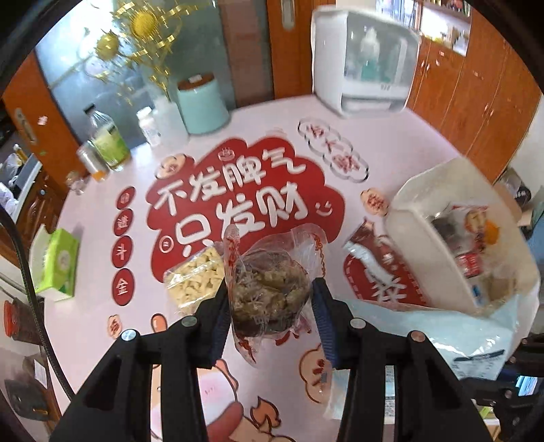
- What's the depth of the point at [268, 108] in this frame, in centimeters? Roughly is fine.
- 49 centimeters
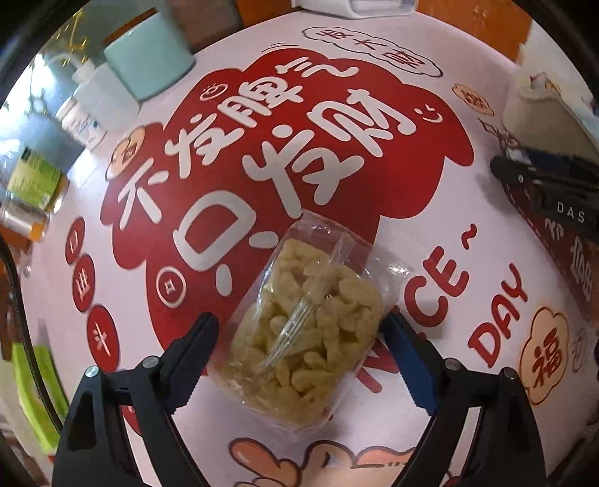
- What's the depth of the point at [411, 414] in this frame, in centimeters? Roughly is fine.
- 10 centimeters
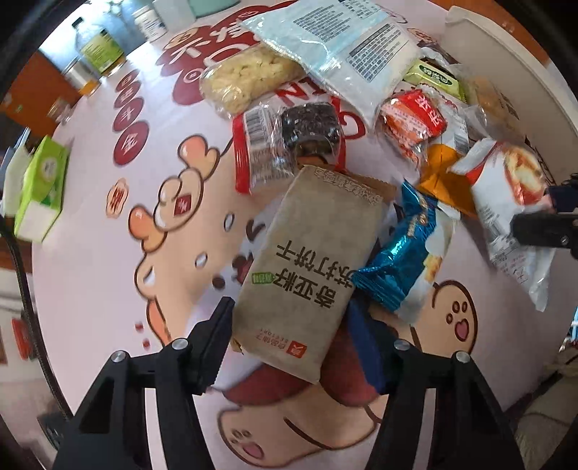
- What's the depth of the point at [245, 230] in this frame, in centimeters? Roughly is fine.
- 14 centimeters
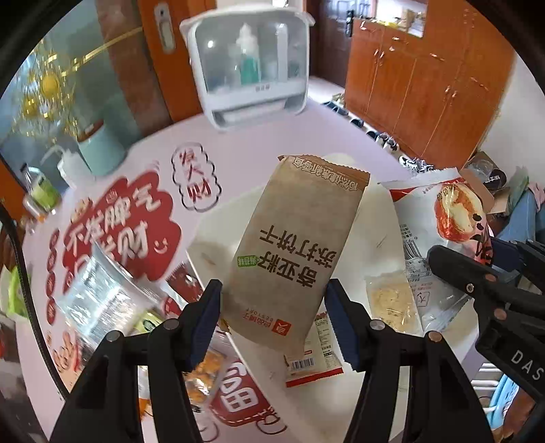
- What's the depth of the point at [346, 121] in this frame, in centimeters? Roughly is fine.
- 47 centimeters
